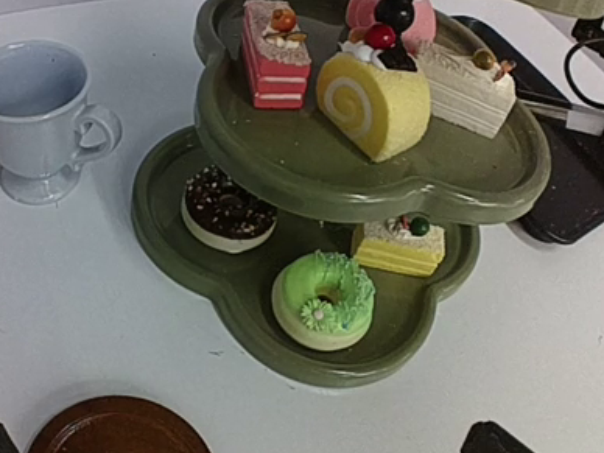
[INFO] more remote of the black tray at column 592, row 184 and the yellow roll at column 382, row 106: the black tray
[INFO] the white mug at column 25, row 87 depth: 35.7 centimetres
